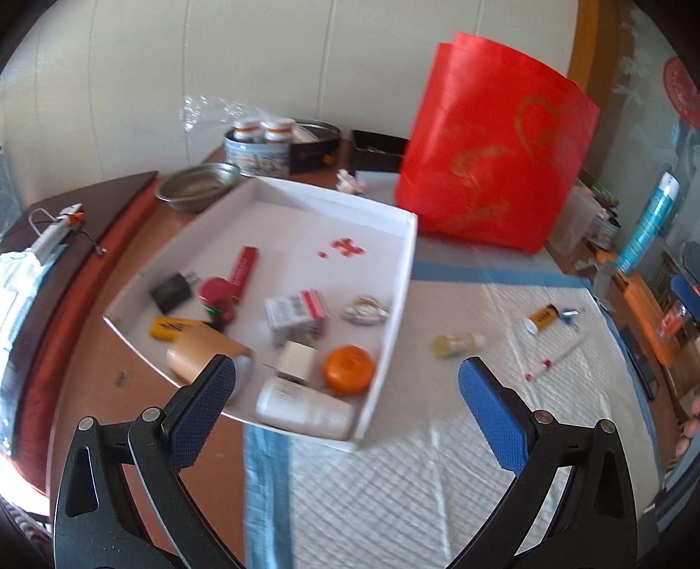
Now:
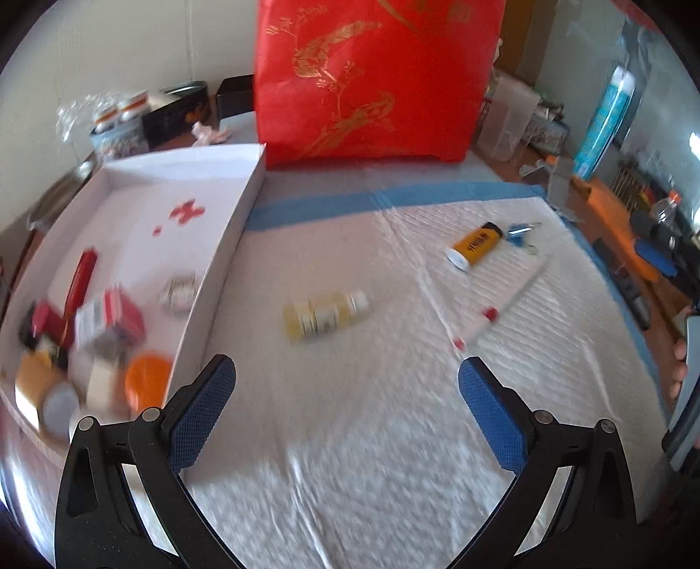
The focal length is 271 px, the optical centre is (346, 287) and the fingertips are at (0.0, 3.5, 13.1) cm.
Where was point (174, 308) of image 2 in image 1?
[361, 319]
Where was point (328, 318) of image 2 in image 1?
[464, 347]
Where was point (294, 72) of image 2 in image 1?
[449, 168]
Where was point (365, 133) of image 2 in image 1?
[483, 224]
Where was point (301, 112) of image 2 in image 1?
[446, 199]
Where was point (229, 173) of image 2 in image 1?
[381, 227]
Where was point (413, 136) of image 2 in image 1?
[512, 233]
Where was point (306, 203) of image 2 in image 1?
[439, 267]
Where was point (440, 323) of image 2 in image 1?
[517, 363]
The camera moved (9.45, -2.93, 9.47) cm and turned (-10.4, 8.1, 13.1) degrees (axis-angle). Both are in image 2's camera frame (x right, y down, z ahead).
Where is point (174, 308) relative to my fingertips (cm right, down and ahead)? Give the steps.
In image 1: (361, 319)
Lens distortion: too large to triangulate
Estimated depth ~ 16.1 cm
Right of the camera ~ -12.0 cm
Down from the camera ~ 1.5 cm
From the fingertips = (right, down, depth) - fingertips = (-12.0, 1.5, 16.1) - (0.0, 3.5, 13.1) = (-12.0, -2.0, 3.0) cm
Would closing now pinch that exact spot? no
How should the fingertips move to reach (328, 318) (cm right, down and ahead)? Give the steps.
In image 1: (464, 347)
Lens distortion: too large to triangulate
Estimated depth ~ 16.4 cm
Right of the camera = (x - centre x) * depth / focal length = (328 - 346) * 16.4 / 271 = -1.1 cm
Down from the camera = (y - centre y) * depth / focal length = (318 - 287) * 16.4 / 271 = 1.9 cm
From the fingertips = (right, down, depth) - fingertips = (-1.1, 1.9, 16.4) - (0.0, 3.5, 13.1) = (-1.1, -1.6, 3.3) cm
Would closing now pinch that exact spot? no
